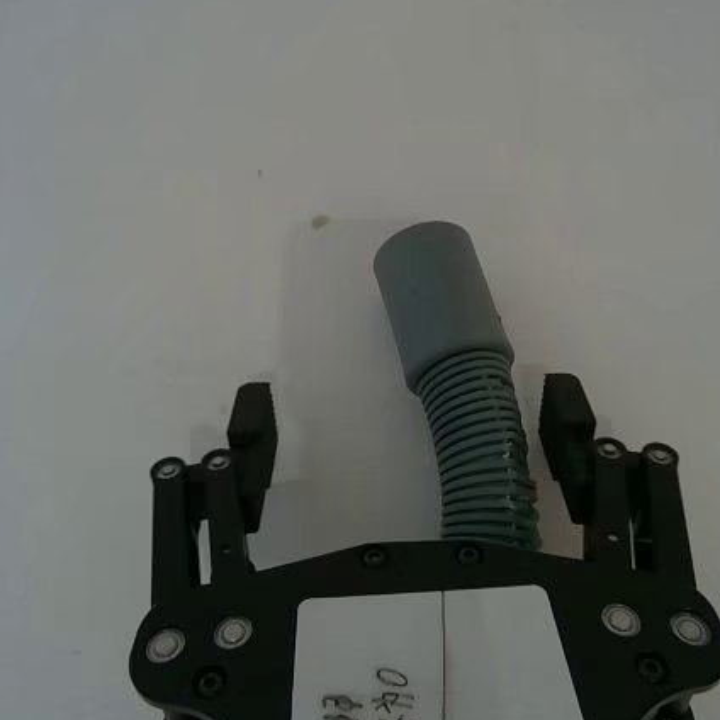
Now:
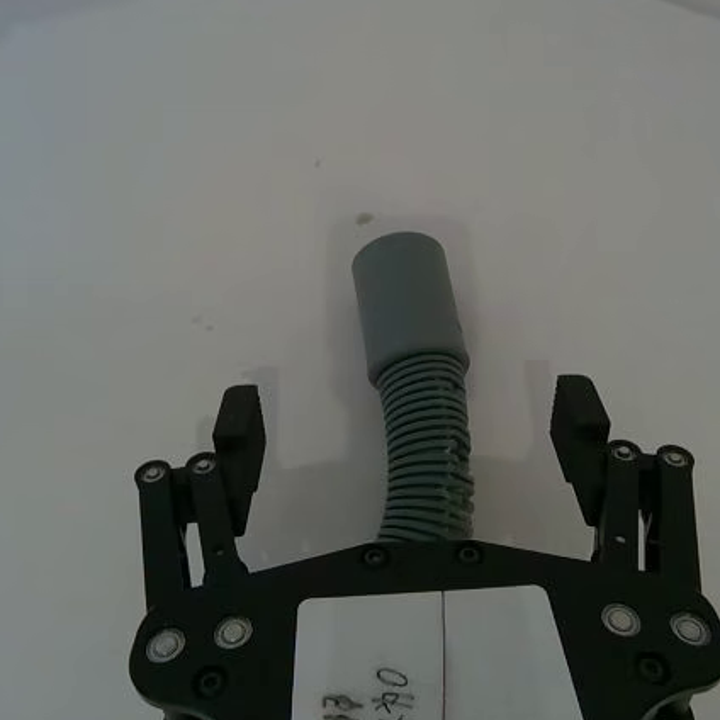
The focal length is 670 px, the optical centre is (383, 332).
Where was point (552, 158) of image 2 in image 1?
[490, 123]
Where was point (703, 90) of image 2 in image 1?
[631, 25]
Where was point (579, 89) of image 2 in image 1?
[504, 46]
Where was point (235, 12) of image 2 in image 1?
[123, 30]
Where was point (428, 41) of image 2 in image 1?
[336, 24]
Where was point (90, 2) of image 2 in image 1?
out of view
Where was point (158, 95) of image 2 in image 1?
[56, 133]
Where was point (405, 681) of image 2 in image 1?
on the gripper
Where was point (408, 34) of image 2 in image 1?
[313, 21]
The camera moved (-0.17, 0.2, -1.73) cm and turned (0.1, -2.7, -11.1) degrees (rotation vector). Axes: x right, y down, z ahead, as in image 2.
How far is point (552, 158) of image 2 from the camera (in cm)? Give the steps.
In image 1: (490, 123)
Lens distortion: small
With the camera's turn undone = (490, 123) rotated by (-0.1, 2.7, 11.1) degrees = (561, 150)
Parallax in x = 561 - 552 = 9 px, too small to triangulate
Depth ≈ 23.1 cm
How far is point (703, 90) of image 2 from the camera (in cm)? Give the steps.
In image 1: (631, 25)
Lens distortion: small
With the camera's turn undone = (631, 25) rotated by (-0.1, 2.7, 11.1) degrees = (723, 78)
Parallax in x = 723 - 703 = 20 px
Pixels from centre = 723 - 383 = 340 px
Depth = (focal length * move right - pixels from centre * move ahead) / parallax = (670 * (-0.17) - 340 * (-1.73)) / 20 = (-113.9 - (-588.2)) / 20 = 474.3 / 20 = 23.7 cm
